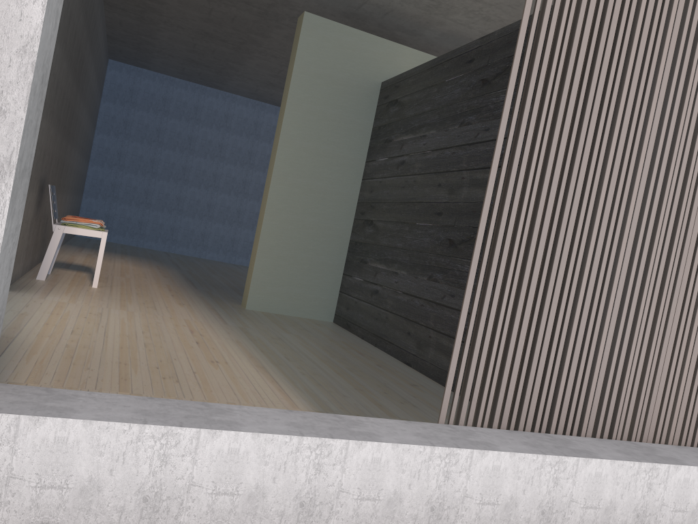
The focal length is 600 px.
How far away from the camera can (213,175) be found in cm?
1000

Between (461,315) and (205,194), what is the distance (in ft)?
28.9

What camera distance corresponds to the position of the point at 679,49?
1.86m

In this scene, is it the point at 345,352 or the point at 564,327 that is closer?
the point at 564,327

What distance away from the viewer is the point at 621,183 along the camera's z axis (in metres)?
1.83

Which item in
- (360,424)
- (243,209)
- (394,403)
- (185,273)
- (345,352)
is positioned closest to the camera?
(360,424)

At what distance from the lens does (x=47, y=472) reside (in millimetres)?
1146

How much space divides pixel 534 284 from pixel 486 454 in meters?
0.52

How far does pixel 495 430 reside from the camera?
1.70m

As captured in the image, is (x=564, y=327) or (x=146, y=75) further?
(x=146, y=75)

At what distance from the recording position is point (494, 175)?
1.67 metres

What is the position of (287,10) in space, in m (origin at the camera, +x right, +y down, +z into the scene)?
(-0.59, -2.39, 5.76)

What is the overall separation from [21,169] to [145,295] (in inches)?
145

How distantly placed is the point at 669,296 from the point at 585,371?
1.26 feet

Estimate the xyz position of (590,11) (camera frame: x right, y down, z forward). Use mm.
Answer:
(692, -715, 1730)

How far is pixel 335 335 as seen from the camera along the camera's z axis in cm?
461

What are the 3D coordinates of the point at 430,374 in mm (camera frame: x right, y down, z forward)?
(494, 680, 3665)

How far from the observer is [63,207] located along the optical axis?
21.3ft

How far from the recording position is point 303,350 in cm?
374

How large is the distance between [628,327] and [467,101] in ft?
7.55

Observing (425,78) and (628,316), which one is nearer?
(628,316)

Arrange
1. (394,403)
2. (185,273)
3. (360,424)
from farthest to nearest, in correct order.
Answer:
(185,273) → (394,403) → (360,424)

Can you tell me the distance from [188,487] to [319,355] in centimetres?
246
